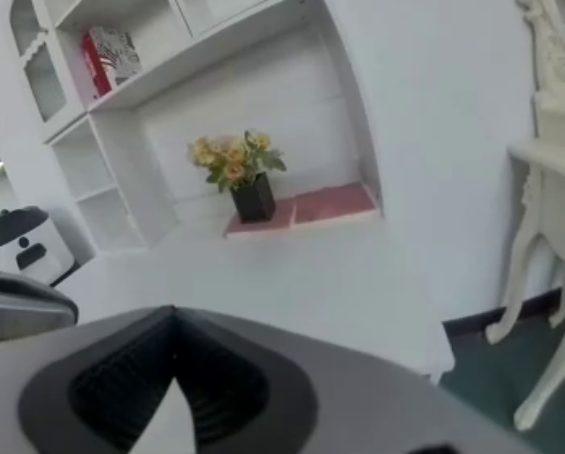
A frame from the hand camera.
Prompt: Tell me the distance from the viewpoint to the spot at pixel [285, 117].
Response: ~72.2 cm

Prompt: Please compare the spot at pixel [352, 26] and the spot at pixel [227, 308] and say which is nearer to the camera.
Response: The spot at pixel [227, 308]

Prompt: Tell me how far it is between the spot at pixel [285, 117] and the spot at pixel [352, 26].
Response: ~32.5 cm

Prompt: How much distance separates the camera from the spot at pixel [345, 94]?
Response: ~64.1 cm

Prompt: How much distance separates the camera from the spot at pixel [80, 227]?
Response: ~104.6 cm

